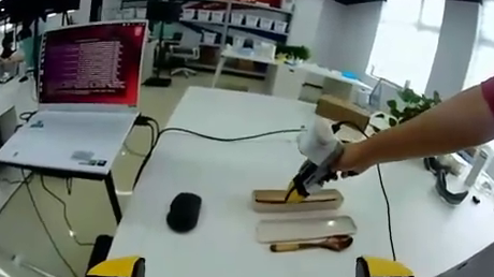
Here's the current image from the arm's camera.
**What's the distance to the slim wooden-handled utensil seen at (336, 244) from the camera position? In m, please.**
The camera is 0.433 meters from the slim wooden-handled utensil seen at (336, 244).

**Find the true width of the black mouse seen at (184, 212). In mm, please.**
Roughly 59 millimeters.

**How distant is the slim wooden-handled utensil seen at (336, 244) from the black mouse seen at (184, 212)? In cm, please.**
Around 31.8 centimeters.

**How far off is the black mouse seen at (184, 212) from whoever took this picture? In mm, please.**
That's 411 millimeters.

